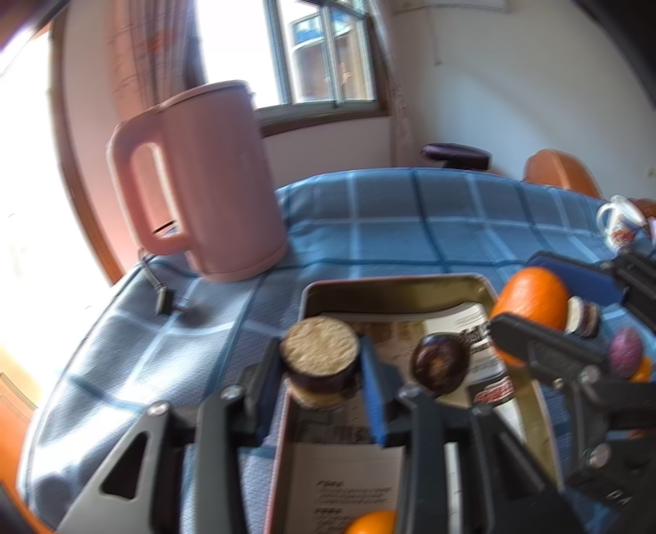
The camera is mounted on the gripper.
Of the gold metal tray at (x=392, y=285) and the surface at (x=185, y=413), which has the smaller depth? the surface at (x=185, y=413)
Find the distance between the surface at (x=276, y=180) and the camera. 1.197 m
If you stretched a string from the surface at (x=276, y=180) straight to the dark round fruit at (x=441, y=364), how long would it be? 1.235 m
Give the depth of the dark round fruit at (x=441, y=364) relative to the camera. 0.143 m
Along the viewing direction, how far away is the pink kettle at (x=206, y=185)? 0.228 m
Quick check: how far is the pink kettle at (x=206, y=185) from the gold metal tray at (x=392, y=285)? 0.208 m
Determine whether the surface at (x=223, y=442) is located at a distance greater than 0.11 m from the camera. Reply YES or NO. NO
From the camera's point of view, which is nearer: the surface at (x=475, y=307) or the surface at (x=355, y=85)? the surface at (x=475, y=307)
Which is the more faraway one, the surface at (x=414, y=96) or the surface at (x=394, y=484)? the surface at (x=414, y=96)
